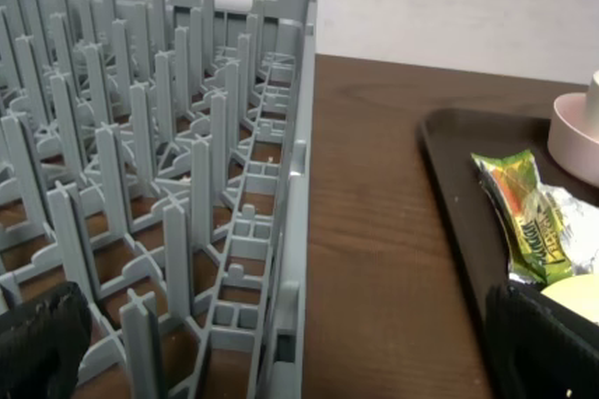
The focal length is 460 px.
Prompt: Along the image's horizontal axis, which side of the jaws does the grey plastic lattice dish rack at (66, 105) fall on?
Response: left

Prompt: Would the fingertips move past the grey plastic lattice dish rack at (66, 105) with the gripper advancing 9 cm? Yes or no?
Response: no

